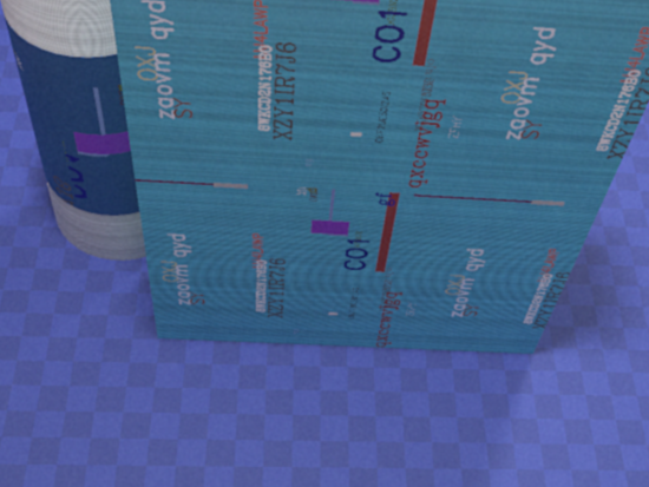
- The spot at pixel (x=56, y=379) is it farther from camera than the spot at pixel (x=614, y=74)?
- yep
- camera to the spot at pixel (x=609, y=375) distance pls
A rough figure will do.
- ~53 centimeters
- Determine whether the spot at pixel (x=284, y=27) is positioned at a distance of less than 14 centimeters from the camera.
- nope
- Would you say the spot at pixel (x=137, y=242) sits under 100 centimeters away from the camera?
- yep
